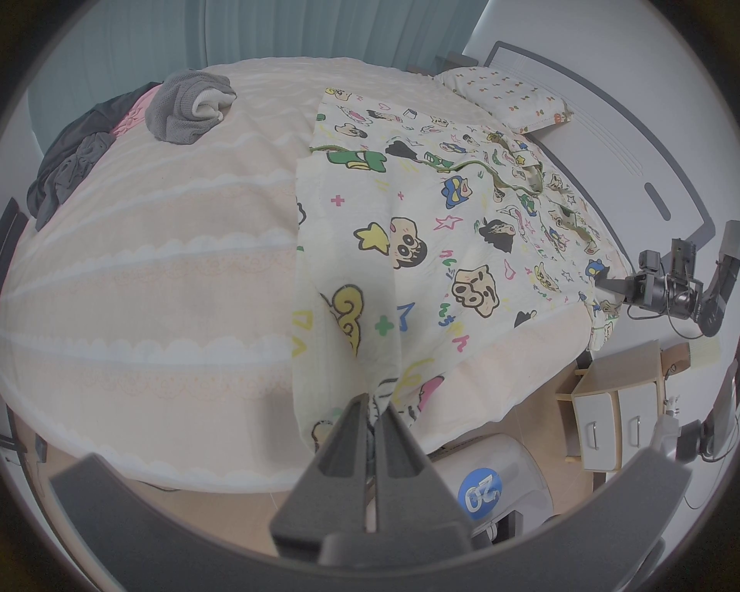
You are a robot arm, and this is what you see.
Operator: How far off is the point at (193, 250) from whoever took this picture? Answer in a sentence.
Robot: The point at (193, 250) is at a depth of 114 millimetres.
Operator: How far away does the point at (225, 243) sit from the point where this was shot? Answer in a sentence.
Robot: The point at (225, 243) has a depth from the camera of 122 millimetres.
Operator: The point at (499, 391) — depth? Answer in a sentence.
Robot: The camera is separated from the point at (499, 391) by 132 millimetres.
Operator: How much farther into the scene does the point at (456, 307) lie than the point at (342, 333)? Answer in a sentence.
Robot: The depth of the point at (456, 307) exceeds that of the point at (342, 333) by 29 millimetres.
Operator: What's the straight distance from the point at (207, 272) over to the point at (193, 250)? Answer in a sentence.
Robot: The distance of the point at (207, 272) from the point at (193, 250) is about 26 millimetres.
Operator: what is distance of the point at (207, 272) to the camera
Answer in a sentence.
Robot: The range from the camera to the point at (207, 272) is 111 millimetres.
Operator: What's the camera depth reading for the point at (266, 167)? Answer in a sentence.
Robot: In camera coordinates, the point at (266, 167) has a depth of 160 millimetres.
